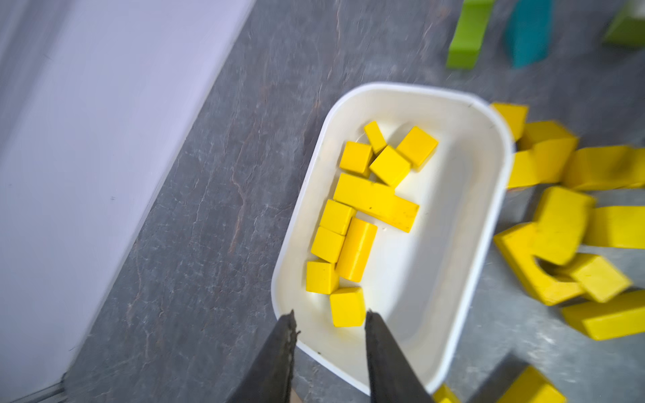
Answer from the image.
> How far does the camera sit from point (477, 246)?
Roughly 173 mm from the viewpoint.
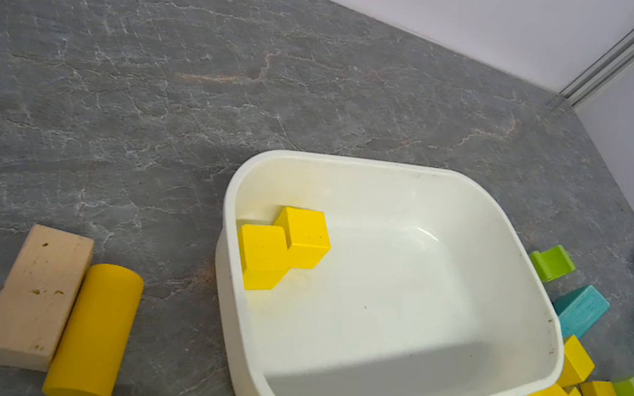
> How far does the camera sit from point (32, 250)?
Roughly 199 mm from the viewpoint.
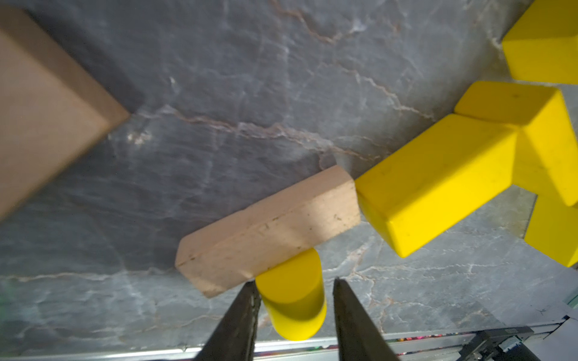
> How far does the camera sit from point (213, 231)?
Roughly 83 mm from the viewpoint.
